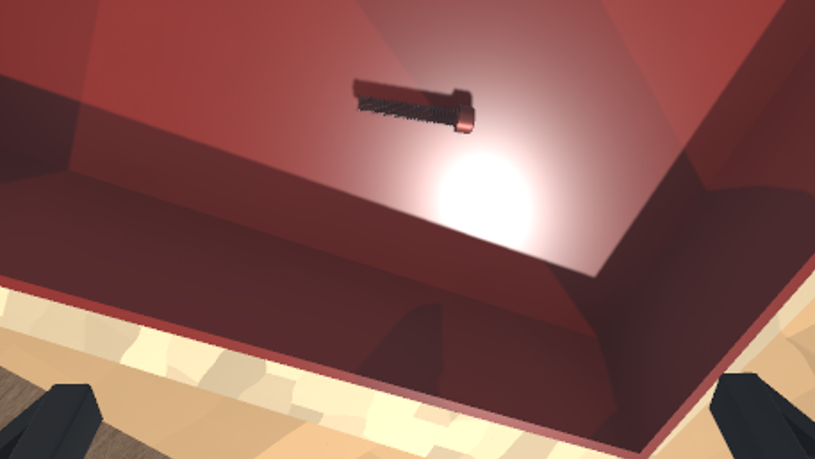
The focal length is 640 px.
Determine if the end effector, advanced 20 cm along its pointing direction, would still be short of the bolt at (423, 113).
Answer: nope
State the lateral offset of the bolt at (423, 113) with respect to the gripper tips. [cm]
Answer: 0.6 cm right or so.
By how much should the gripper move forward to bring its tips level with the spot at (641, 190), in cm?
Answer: 12.6 cm from the fingertips.
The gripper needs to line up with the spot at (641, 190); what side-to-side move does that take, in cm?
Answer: It's 8.6 cm right.
